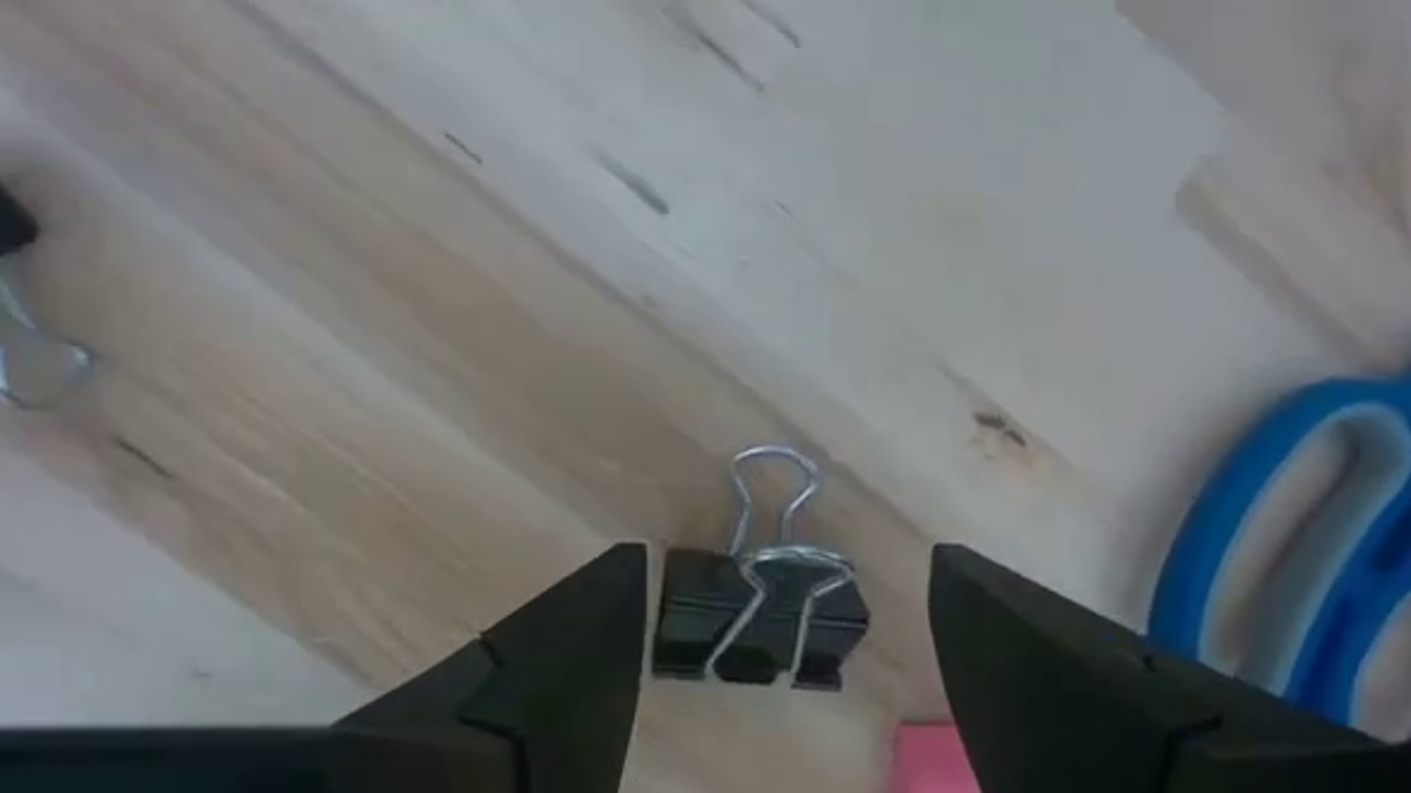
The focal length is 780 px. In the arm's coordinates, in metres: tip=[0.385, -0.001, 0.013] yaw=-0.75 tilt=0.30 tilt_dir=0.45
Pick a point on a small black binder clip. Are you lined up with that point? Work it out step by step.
Small black binder clip: at (763, 628)
Spot straight below the gripper: (769, 542)
Gap right in the image ≈ -0.002 m
Gap up in the image ≈ -0.013 m
Image right, in the arm's axes = (cos(yaw), sin(yaw)) = (cos(-0.75), sin(-0.75)) = (0.732, -0.682)
Image up, in the arm's axes = (-sin(yaw), cos(yaw)) = (0.682, 0.732)
Move = gap right * image right + gap up * image up = -0.002 * (0.732, -0.682) + (-0.013) * (0.682, 0.732) = (-0.010, -0.008) m
Goal = tip + move = (0.385, -0.001) + (-0.010, -0.008) = (0.375, -0.009) m
Length of the move = sqrt((-0.010)^2 + (-0.008)^2) = 0.013 m
Lined up (within 0.02 m)? 0.013 < 0.02, so yes
